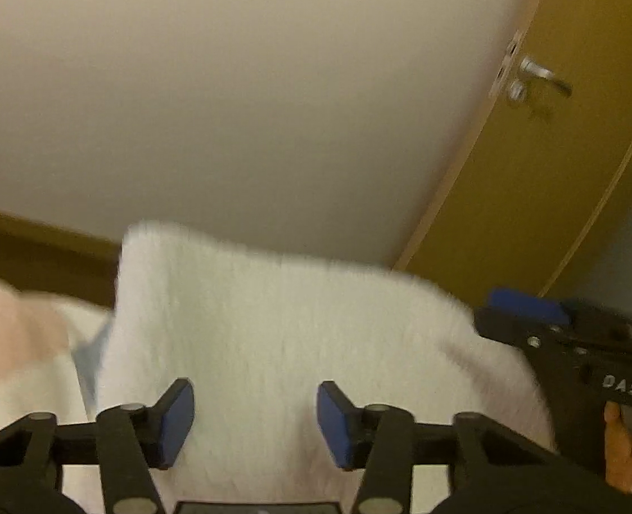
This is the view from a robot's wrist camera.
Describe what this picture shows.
Black gripper fingers with blue pads are in front of a fluffy white cloth, with a plain wall and a wooden door behind and part of another black device at the right.
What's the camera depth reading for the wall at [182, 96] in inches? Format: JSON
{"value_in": 40.6}
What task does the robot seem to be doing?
Handling a pale, fluffy cloth
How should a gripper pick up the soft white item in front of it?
Pinch a fold of it gently
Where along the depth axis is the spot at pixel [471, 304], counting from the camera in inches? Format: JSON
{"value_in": 48.6}
